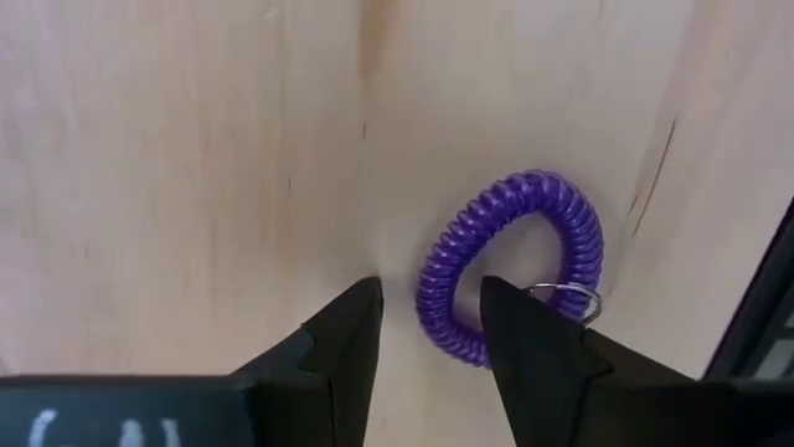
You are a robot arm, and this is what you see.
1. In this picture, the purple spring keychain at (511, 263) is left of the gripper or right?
right
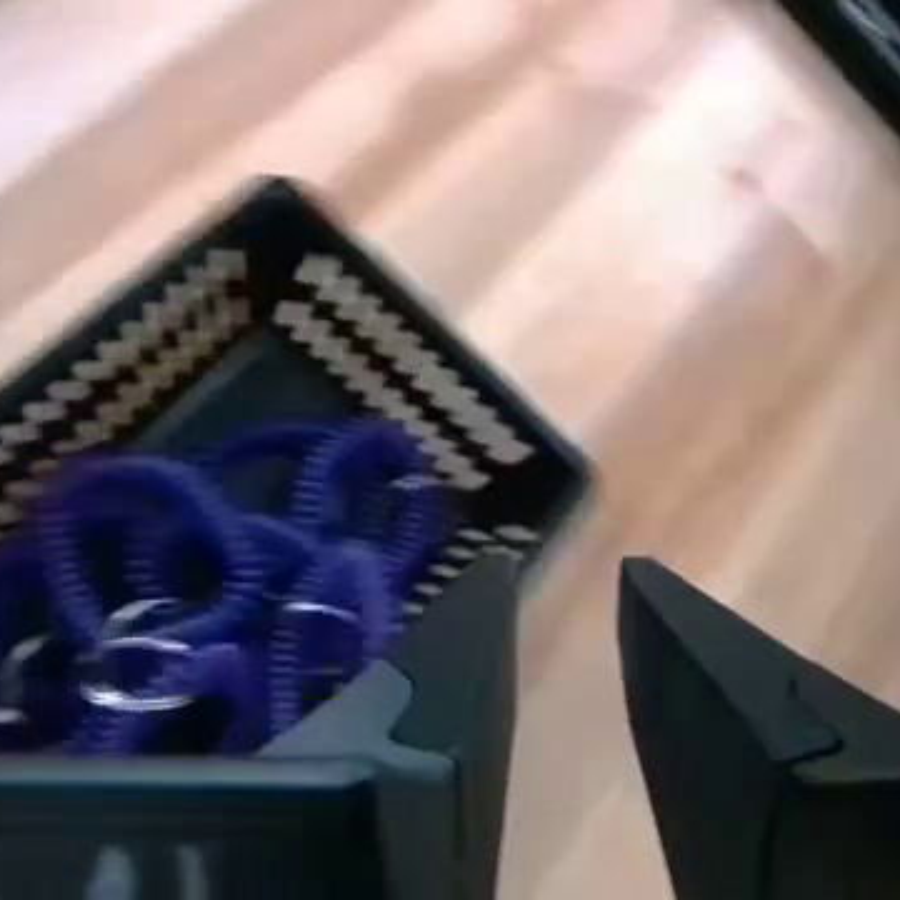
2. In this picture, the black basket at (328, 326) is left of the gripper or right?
left
